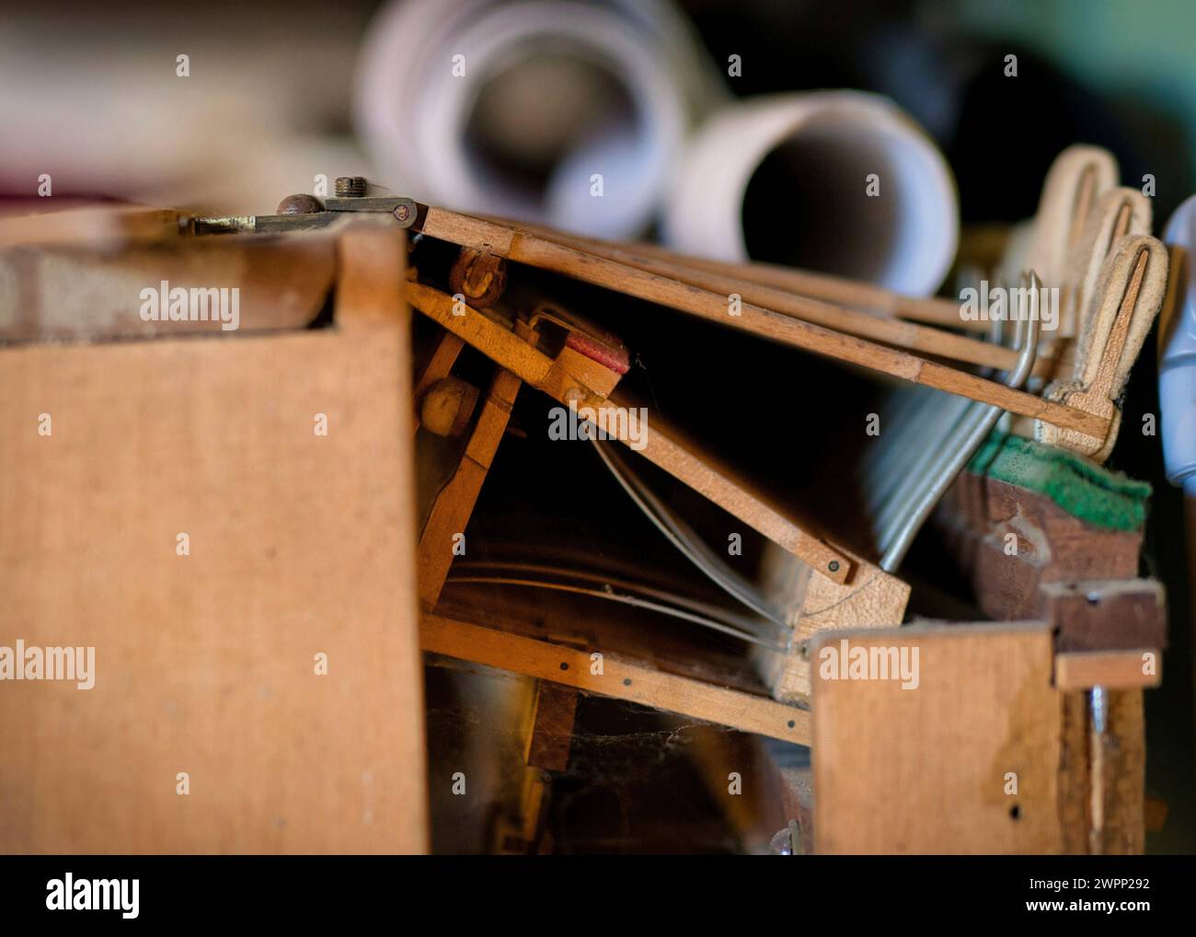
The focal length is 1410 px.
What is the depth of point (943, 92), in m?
0.334
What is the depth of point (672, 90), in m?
0.291
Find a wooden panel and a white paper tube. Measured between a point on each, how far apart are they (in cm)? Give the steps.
Wooden panel: at (940, 746), depth: about 23.7 cm
White paper tube: at (817, 190), depth: about 32.6 cm
Offset in the image plane: about 11.1 cm
Depth offset = 32.6 - 23.7 = 8.9 cm
Total distance = sqrt(offset in the image plane^2 + depth offset^2) = sqrt(11.1^2 + 8.9^2) = 14.2 cm
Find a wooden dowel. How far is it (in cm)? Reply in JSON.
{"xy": [748, 318], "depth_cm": 25.7}
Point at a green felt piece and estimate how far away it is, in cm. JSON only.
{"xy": [1065, 481], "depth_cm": 25.3}
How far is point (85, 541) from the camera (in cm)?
23.2
